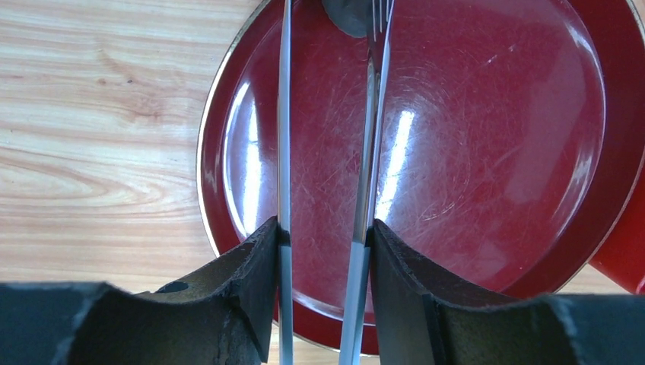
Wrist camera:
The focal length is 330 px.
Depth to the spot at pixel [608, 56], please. 8.5 in
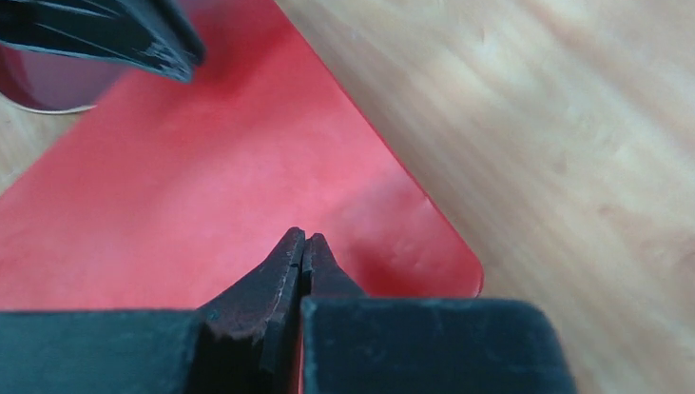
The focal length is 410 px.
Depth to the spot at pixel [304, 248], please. 4.8 in
